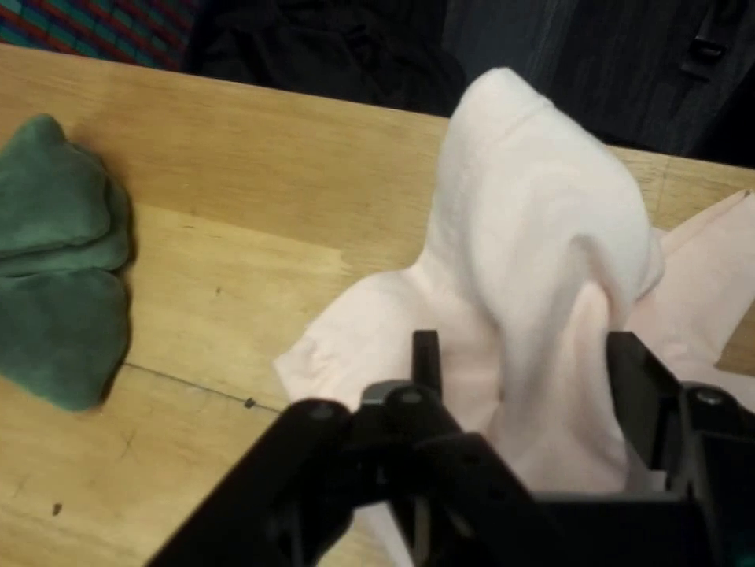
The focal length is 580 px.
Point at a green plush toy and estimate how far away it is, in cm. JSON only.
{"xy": [27, 225], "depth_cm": 25.4}
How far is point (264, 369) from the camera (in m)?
0.261
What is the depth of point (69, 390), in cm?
26.4
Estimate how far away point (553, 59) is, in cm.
111.1
